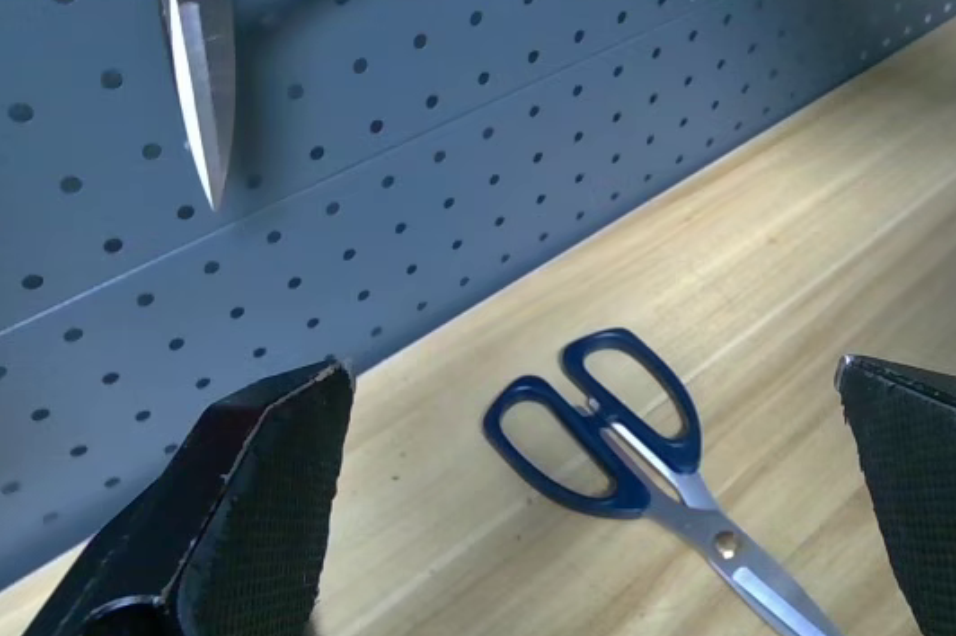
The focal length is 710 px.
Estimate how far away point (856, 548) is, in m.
0.259
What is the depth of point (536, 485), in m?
0.281
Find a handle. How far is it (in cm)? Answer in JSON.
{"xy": [629, 498], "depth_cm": 27.1}
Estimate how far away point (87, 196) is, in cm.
21.1
